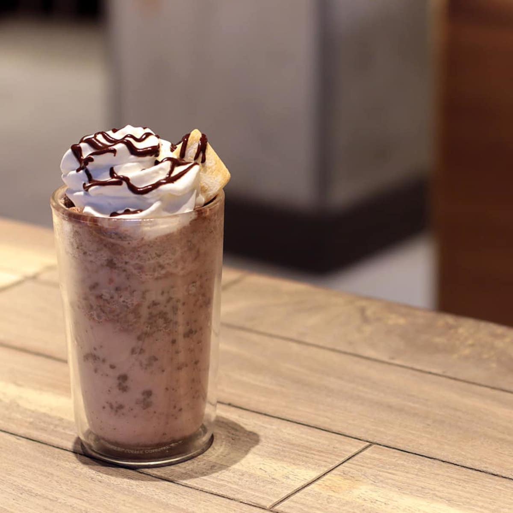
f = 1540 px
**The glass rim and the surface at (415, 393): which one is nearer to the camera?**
the glass rim

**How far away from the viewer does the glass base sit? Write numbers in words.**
eight hundred ten millimetres

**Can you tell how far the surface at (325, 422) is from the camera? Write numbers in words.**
eight hundred fifty-three millimetres

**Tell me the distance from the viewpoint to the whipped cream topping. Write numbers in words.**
seven hundred seventy-six millimetres

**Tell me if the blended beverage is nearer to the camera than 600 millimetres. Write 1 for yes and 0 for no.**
0

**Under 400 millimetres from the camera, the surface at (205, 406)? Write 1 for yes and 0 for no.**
0

